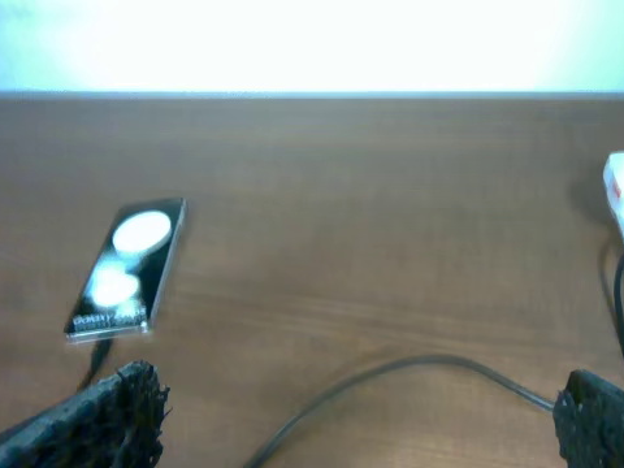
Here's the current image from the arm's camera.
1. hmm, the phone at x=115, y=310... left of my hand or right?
From what I can see, left.
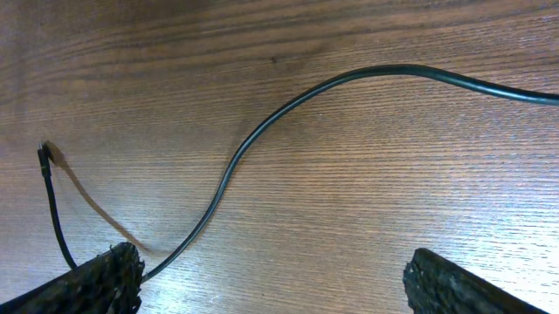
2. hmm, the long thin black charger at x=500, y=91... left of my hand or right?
From what I can see, right.
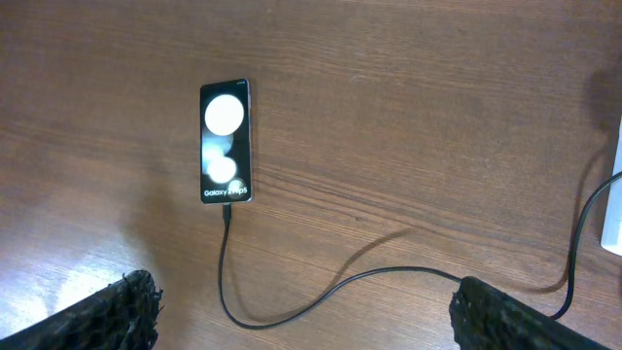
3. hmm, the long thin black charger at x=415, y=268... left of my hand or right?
From what I can see, right.
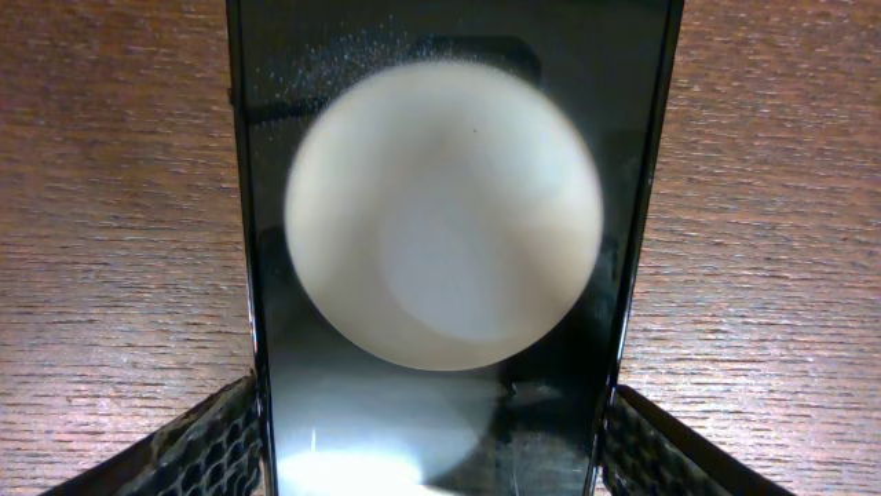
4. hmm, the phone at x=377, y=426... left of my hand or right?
From what I can see, left.
